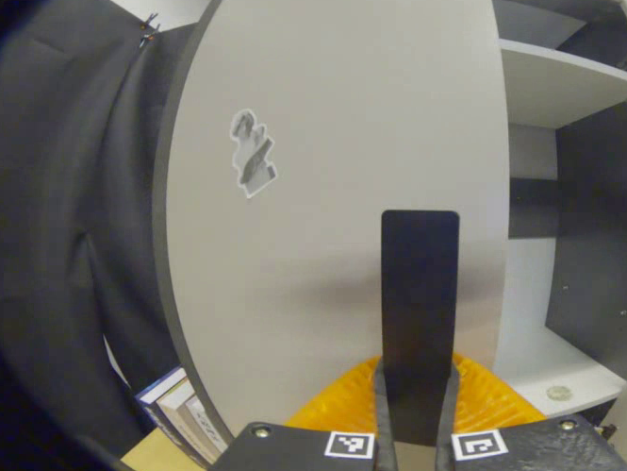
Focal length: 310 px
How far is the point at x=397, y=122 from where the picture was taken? 0.149 metres
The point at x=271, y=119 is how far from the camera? 0.179 metres
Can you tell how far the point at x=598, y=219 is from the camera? 0.310 metres
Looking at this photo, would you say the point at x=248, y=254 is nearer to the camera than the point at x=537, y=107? yes
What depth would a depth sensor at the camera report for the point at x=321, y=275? 0.172 metres
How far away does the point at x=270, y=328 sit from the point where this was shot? 0.190 metres
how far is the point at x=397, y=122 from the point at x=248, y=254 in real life 0.127 metres
